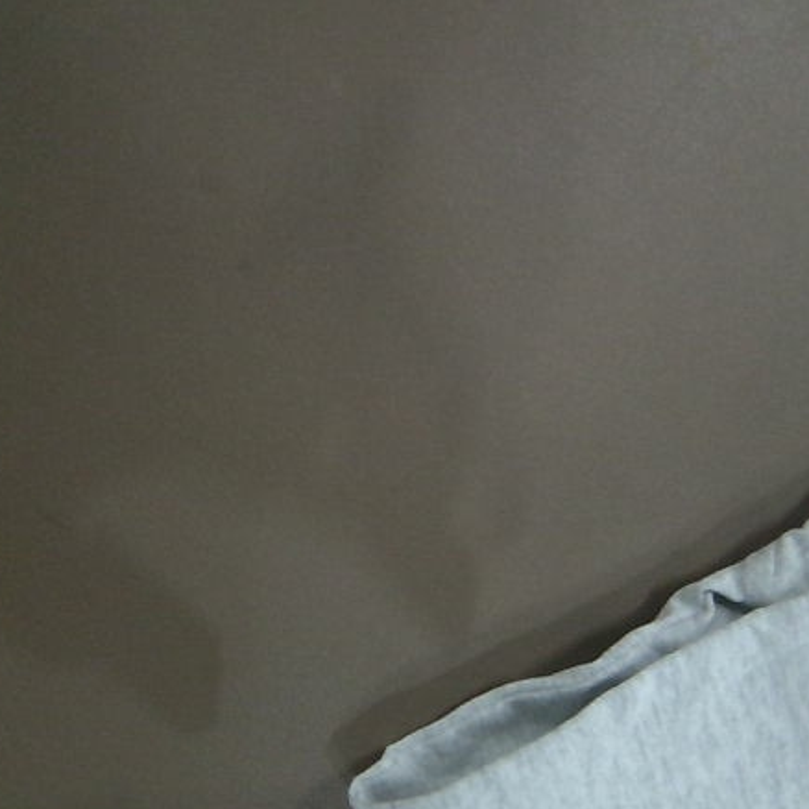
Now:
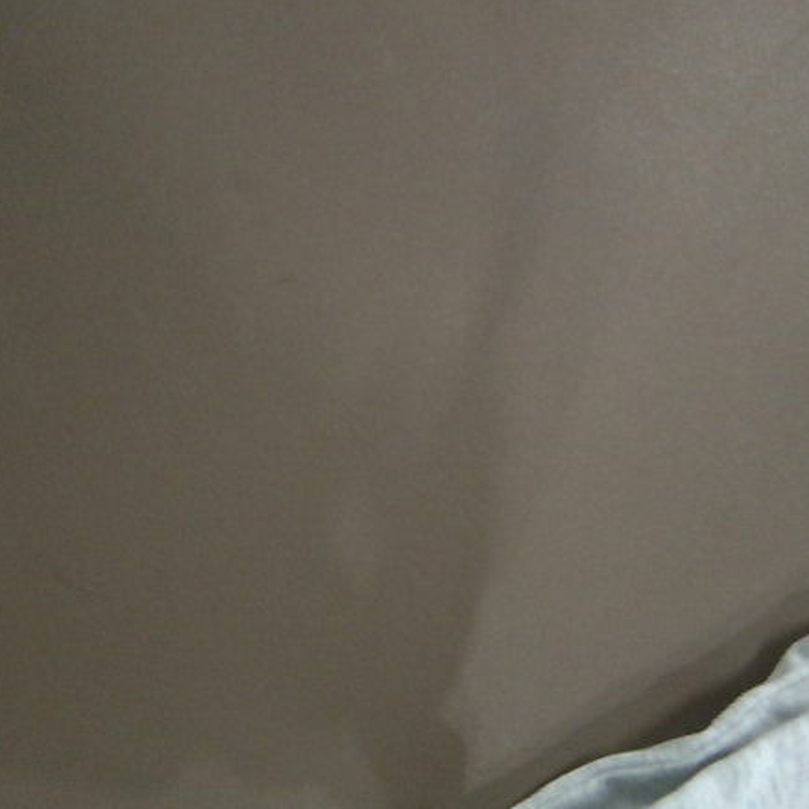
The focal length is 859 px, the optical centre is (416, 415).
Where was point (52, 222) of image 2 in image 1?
[41, 213]
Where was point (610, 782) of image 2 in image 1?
[514, 704]
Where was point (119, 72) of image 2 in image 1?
[101, 86]
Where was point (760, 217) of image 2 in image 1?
[653, 225]
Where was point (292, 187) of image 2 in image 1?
[249, 189]
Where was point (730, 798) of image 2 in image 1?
[620, 722]
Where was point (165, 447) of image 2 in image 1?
[135, 410]
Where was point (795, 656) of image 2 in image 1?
[675, 602]
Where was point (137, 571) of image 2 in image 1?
[109, 516]
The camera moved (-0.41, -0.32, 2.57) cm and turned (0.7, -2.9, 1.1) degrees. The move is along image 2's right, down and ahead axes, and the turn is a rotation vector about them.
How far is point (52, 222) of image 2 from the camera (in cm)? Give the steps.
Match in image 1: (41, 213)
Lens distortion: small
With the camera's turn undone = (41, 213) rotated by (-0.7, 2.9, -1.1) degrees = (89, 235)
Disparity in x = 89 - 52 = 37 px
Pixels from centre = 89 - 416 = -327 px
Depth = (focal length * move right - pixels from centre * move ahead) / disparity = (859 * (-0.41) - (-327) * 2.57) / 37 = (-352.19 - (-840.39)) / 37 = 488.2 / 37 = 13.2 cm
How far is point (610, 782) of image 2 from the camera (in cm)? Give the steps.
Match in image 1: (514, 704)
Lens distortion: small
With the camera's turn undone = (514, 704) rotated by (-0.7, 2.9, -1.1) degrees = (565, 716)
Disparity in y = 716 - 782 = -66 px
Pixels from centre = 716 - 415 = 301 px
Depth = (focal length * move down - pixels from centre * move ahead) / disparity = (859 * (-0.32) - 301 * 2.57) / (-66) = (-274.88 - 773.57) / (-66) = -1048.45 / (-66) = 15.9 cm
